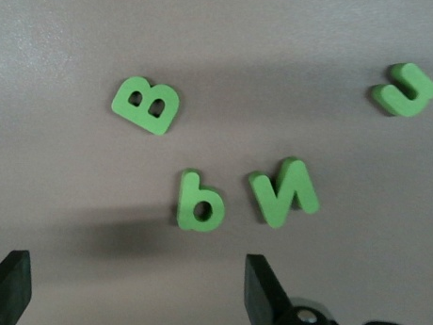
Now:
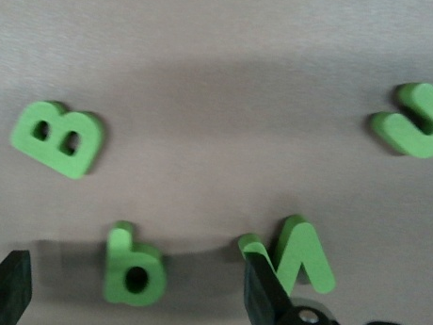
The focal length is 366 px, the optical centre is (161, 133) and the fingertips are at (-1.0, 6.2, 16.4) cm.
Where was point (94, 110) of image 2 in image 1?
[172, 84]
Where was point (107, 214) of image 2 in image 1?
[182, 162]
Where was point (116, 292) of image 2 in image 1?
[187, 221]
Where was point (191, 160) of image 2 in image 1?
[241, 121]
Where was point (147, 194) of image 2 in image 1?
[210, 147]
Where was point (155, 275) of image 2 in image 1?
[217, 207]
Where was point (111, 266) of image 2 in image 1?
[184, 201]
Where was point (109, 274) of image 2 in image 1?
[182, 208]
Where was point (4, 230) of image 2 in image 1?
[109, 175]
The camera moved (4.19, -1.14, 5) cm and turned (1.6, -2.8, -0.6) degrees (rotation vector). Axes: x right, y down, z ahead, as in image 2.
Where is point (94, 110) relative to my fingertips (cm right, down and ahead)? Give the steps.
Match in image 1: (172, 84)
Lens distortion: small
Without the rotation = (172, 84) rotated by (-1.6, 2.8, 0.6) degrees = (190, 94)
Disparity in x = 190 - 94 = 96 px
Pixels from centre = 190 - 161 = 29 px
Depth = (focal length · move right - pixels from centre · move ahead) / disparity = (366 · 4.19 - 29 · 5) / 96 = (1533.54 - 145) / 96 = 1388.54 / 96 = 14.5 cm
Right of the camera = (x - centre x) · depth / focal length = (94 - 161) · 14.5 / 366 = -2.7 cm
Down from the camera = (y - centre y) · depth / focal length = (110 - 133) · 14.5 / 366 = -0.9 cm
From the fingertips = (right, down, depth) - fingertips = (-2.7, -0.9, 14.5) - (-1.0, 6.2, 16.4) = (-1.7, -7.1, -1.9) cm
Is that point where the fingertips would close? no
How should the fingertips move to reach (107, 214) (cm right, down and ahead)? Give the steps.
Match in image 1: (182, 162)
Lens distortion: small
Without the rotation = (182, 162) rotated by (-1.6, 2.8, 0.6) degrees = (200, 173)
Disparity in x = 200 - 107 = 93 px
Pixels from centre = 200 - 161 = 39 px
Depth = (focal length · move right - pixels from centre · move ahead) / disparity = (366 · 4.19 - 39 · 5) / 93 = (1533.54 - 195) / 93 = 1338.54 / 93 = 14.4 cm
Right of the camera = (x - centre x) · depth / focal length = (107 - 161) · 14.4 / 366 = -2.1 cm
Down from the camera = (y - centre y) · depth / focal length = (214 - 133) · 14.4 / 366 = 3.2 cm
From the fingertips = (right, down, depth) - fingertips = (-2.1, 3.2, 14.4) - (-1.0, 6.2, 16.4) = (-1.1, -3.0, -2.0) cm
Is that point where the fingertips would close? no
